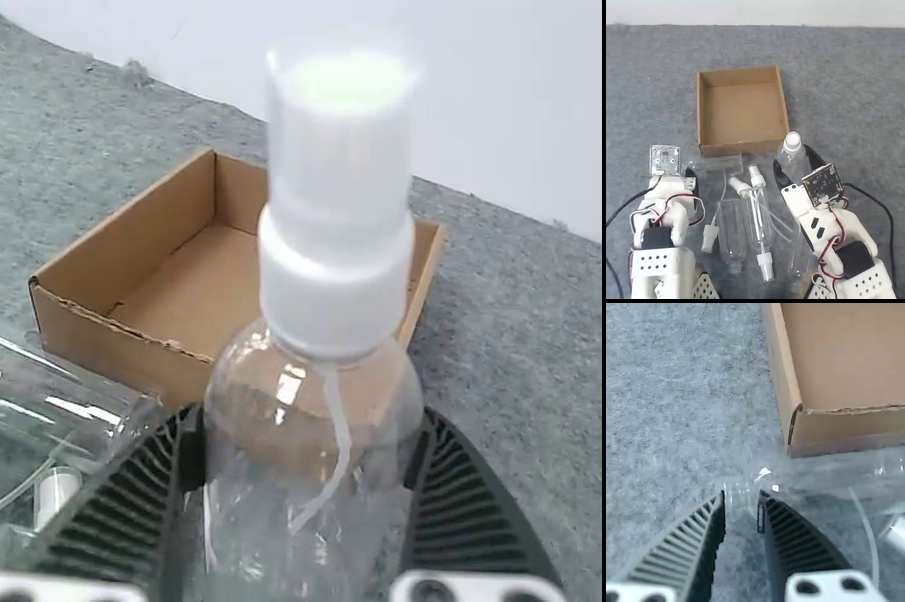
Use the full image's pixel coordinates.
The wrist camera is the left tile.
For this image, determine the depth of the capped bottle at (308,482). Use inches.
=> Its depth is about 4.3 inches.
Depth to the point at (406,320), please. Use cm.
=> About 24.6 centimetres from the camera.
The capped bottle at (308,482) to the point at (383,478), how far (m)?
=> The distance is about 0.015 metres.
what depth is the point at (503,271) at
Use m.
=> The camera is 0.379 metres from the point at (503,271).
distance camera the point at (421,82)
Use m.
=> It's roughly 0.428 metres from the lens.
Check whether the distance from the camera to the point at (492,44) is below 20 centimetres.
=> no
